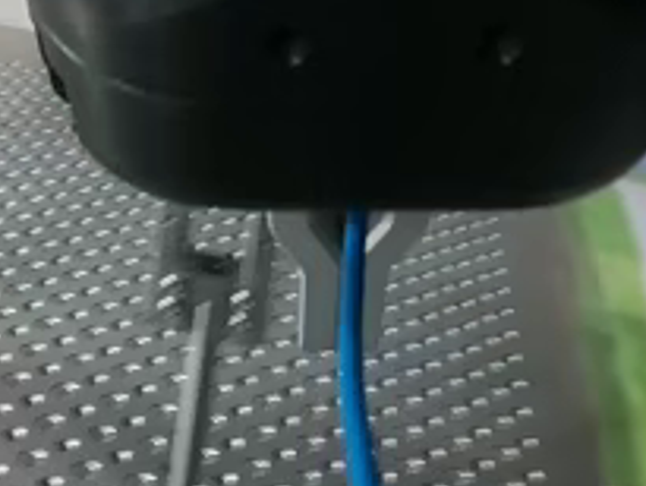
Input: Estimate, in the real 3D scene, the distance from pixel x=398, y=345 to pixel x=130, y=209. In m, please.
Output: 0.165 metres
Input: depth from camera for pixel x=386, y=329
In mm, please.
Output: About 460 millimetres from the camera.
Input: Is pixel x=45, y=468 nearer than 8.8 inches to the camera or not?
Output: No.
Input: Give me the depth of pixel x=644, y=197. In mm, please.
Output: 668 millimetres, roughly.
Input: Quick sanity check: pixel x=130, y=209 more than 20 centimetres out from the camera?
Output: Yes.
